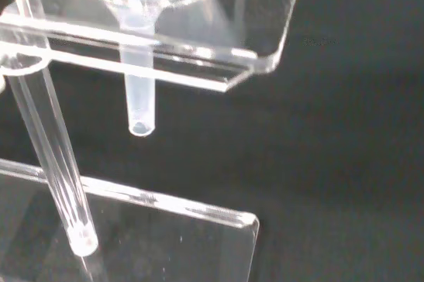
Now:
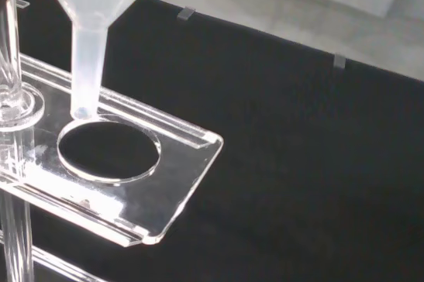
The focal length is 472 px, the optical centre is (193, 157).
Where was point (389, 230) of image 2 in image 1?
out of view
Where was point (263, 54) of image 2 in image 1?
out of view
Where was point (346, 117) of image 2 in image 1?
out of view
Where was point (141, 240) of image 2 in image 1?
[249, 70]
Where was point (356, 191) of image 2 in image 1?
out of view
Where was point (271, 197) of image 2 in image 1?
[329, 68]
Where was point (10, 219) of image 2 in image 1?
[40, 129]
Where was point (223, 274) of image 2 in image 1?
[299, 161]
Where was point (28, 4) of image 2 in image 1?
out of view
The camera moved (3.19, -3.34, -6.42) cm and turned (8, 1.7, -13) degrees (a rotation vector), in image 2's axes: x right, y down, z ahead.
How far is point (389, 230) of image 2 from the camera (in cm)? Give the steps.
Same point in image 1: out of view, so can't triangulate
Depth ≈ 47.1 cm
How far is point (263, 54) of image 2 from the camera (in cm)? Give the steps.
Same point in image 1: out of view, so can't triangulate
Depth ≈ 70.7 cm
